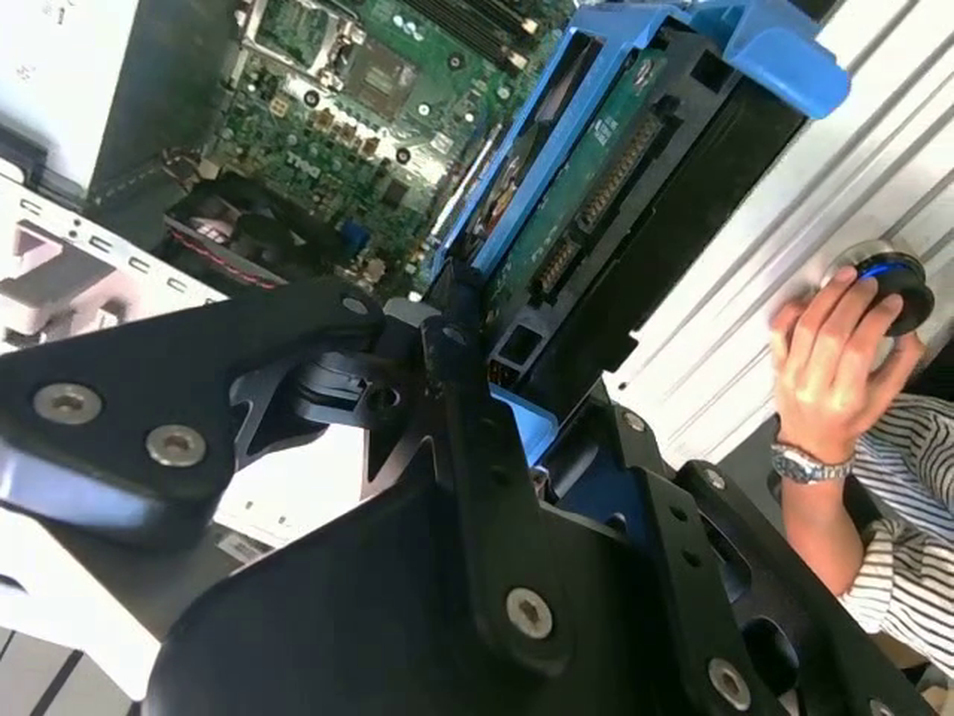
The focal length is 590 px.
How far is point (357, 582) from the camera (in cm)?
6.9
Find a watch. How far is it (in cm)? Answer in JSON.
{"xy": [793, 463], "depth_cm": 55.1}
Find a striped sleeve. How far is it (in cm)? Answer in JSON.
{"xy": [899, 595], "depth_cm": 64.1}
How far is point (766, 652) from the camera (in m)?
0.096
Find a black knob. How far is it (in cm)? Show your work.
Position in the image: (899, 272)
Edge pixels: (881, 253), (918, 326)
Size in pixels = √((918 − 881)² + (326 − 253)²) = 82 px
Actual size ≈ 6.2 cm
Distance from the camera = focal length × actual size ÷ size in pixels = 590 × 6.2 ÷ 82 = 44.6 cm
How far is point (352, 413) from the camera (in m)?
0.115
